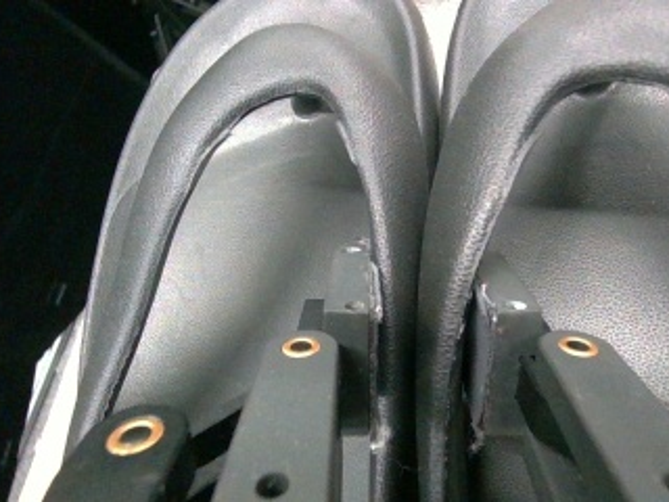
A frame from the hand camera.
What's the 3D distance the surface at (21, 95) to the surface at (584, 346)? Use millimetres. Number only. -> 1152
Where along the depth axis is the surface at (21, 95), counting from the camera? Use millimetres. Number only. -> 957
Report the depth value at the surface at (36, 371). Use millimetres. Number only. -> 1083
Estimate the distance from the camera to the surface at (584, 346). Use millimetres. Number only. -> 69
I need to know: is the surface at (13, 279) nearer the camera than the surface at (339, 323) is? -> no
